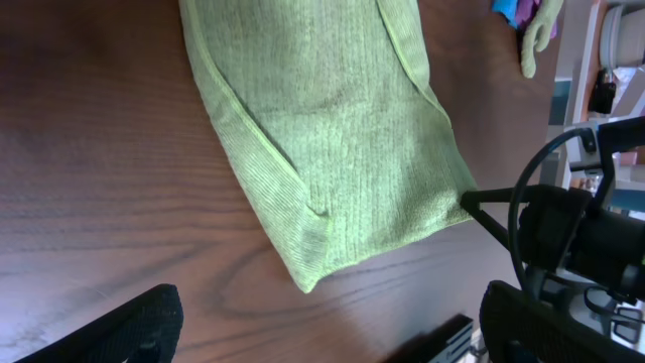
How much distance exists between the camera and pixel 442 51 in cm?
39.3

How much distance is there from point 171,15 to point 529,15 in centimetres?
54.7

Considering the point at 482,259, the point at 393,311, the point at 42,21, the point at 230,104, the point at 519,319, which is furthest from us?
the point at 482,259

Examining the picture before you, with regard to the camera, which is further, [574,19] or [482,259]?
[574,19]

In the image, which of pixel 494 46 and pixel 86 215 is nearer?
pixel 86 215

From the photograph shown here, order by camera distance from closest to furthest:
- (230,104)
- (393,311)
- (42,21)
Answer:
(42,21) → (230,104) → (393,311)

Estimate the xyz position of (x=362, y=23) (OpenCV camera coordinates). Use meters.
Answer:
(0.032, -0.137, 0.281)

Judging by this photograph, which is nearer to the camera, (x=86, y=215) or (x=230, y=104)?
(x=86, y=215)

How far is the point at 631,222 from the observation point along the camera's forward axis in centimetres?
23.3

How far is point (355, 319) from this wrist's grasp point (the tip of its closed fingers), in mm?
282

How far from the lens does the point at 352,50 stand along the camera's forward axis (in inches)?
10.93

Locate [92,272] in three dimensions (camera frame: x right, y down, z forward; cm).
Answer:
(-12.8, 4.9, 17.8)

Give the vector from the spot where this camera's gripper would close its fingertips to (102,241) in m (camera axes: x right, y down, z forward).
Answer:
(-0.122, -0.001, 0.084)

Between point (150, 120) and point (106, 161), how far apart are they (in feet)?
0.106

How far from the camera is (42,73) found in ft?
0.498

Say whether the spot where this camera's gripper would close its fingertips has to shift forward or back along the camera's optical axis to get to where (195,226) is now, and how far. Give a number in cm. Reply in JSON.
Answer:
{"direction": "forward", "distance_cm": 11.9}

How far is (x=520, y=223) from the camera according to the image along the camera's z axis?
26.2cm

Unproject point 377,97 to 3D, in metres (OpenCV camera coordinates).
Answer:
(0.049, -0.080, 0.307)

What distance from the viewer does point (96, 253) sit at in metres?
0.177

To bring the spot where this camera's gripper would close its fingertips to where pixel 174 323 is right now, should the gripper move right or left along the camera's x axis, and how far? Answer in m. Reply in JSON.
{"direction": "left", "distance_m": 0.042}

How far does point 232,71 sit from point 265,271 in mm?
151

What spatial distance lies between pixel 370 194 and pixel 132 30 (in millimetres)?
222

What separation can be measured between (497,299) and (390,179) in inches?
9.53

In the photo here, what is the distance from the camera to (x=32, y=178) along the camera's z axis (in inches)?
6.10

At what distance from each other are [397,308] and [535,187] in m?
0.226

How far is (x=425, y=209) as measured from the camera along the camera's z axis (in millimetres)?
334

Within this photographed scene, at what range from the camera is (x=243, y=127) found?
0.212 m
